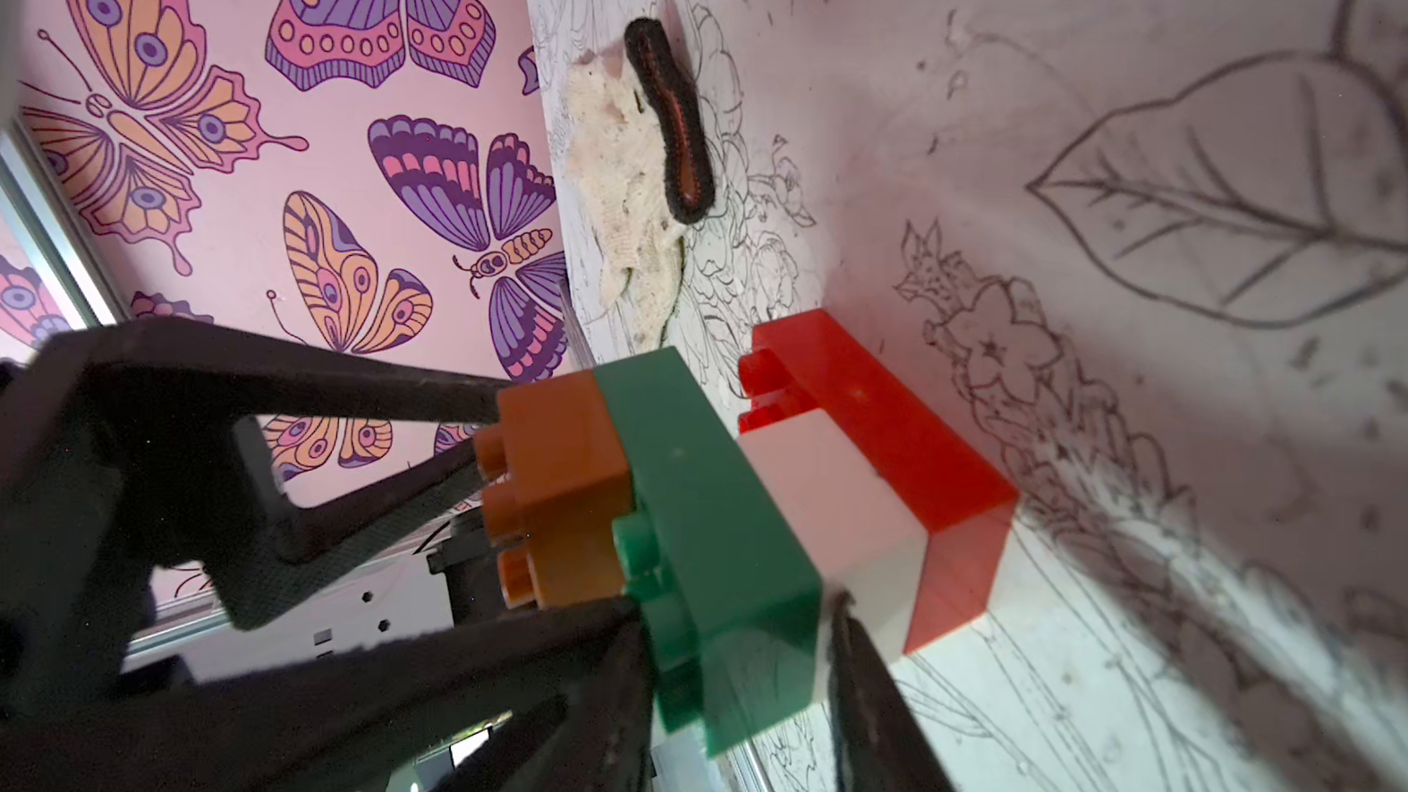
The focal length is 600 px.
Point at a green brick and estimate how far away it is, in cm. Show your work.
Position in the image: (722, 573)
Edge pixels: (625, 568), (787, 525)
Apparent size = √((787 - 625)² + (568 - 525)²) = 168 px
Actual size ≈ 2.6 cm
Depth = focal length · actual size / apparent size = 600 · 2.6 / 168 = 9.3 cm
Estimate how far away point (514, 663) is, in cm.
8.1
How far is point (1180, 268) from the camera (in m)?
0.070
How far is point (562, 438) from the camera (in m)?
0.110
